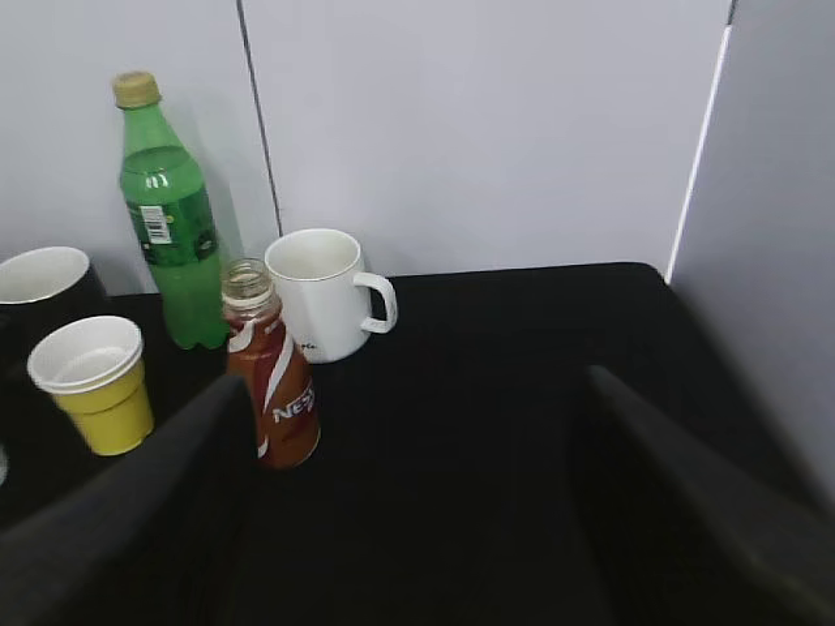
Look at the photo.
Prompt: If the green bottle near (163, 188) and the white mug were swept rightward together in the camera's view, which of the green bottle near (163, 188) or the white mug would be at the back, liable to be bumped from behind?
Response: The green bottle.

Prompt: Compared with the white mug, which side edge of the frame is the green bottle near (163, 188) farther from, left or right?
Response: Right.

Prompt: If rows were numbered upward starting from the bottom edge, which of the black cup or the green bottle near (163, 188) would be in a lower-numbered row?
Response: The black cup.

